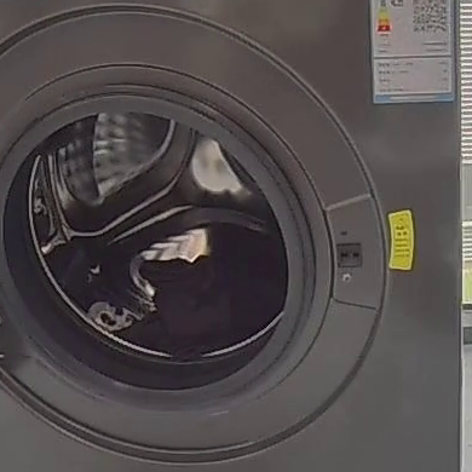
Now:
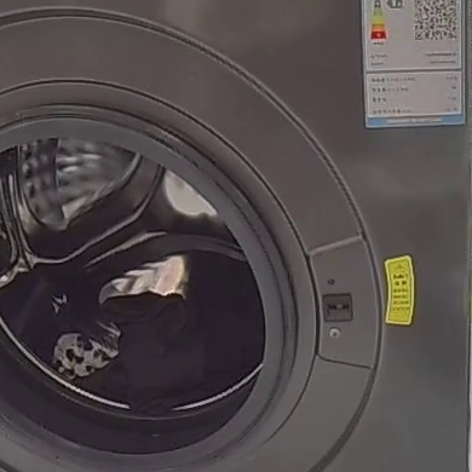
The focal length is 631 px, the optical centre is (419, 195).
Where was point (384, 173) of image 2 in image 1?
[388, 145]
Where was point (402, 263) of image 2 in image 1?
[403, 216]
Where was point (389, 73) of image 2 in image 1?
[392, 59]
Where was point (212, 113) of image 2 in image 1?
[248, 91]
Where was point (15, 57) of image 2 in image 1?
[82, 45]
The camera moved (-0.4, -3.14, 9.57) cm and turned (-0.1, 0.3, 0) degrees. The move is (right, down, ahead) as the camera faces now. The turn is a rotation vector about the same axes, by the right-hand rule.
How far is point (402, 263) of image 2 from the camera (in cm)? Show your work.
In image 1: (403, 216)
Lens distortion: small
Without the rotation = (403, 216) rotated by (0.1, -0.3, 0) degrees = (400, 215)
Disparity in y = 215 − 263 = -48 px
Pixels from centre = 215 − 195 = 20 px
Depth = (focal length × move down − pixels from centre × move ahead) ÷ disparity = (631 × (-3.14) − 20 × 9.57) ÷ (-48) = (-1981.34 − 191.4) ÷ (-48) = -2172.74 ÷ (-48) = 45.3 cm
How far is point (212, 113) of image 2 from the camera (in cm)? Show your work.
In image 1: (248, 91)
Lens distortion: too large to triangulate
Depth by eye ≈ 41.4 cm
